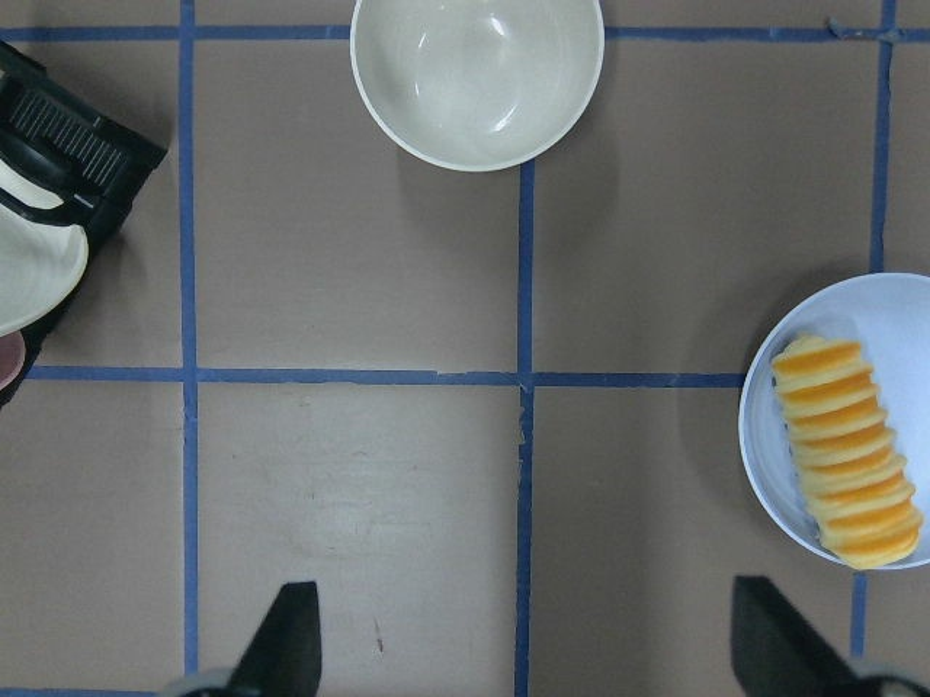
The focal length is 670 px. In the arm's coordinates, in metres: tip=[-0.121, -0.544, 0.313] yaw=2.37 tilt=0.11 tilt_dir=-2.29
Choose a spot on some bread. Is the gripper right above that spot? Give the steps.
Bread: at (846, 469)
Where the gripper would land: (493, 430)
Offset right in the image: about 0.225 m
Offset up in the image: about -0.026 m
Image right, in the arm's axes = (cos(yaw), sin(yaw)) = (cos(2.37), sin(2.37)) = (-0.717, 0.697)
Image up, in the arm's axes = (-sin(yaw), cos(yaw)) = (-0.697, -0.717)
Move = offset right * image right + offset up * image up = 0.225 * (-0.717, 0.697) + (-0.026) * (-0.697, -0.717) = (-0.143, 0.175) m
New position = tip + move = (-0.121, -0.544) + (-0.143, 0.175) = (-0.264, -0.369) m
Length of the move = sqrt((-0.143)^2 + 0.175^2) = 0.226 m
Lined up (within 0.02 m)? 0.226 >= 0.02, so no
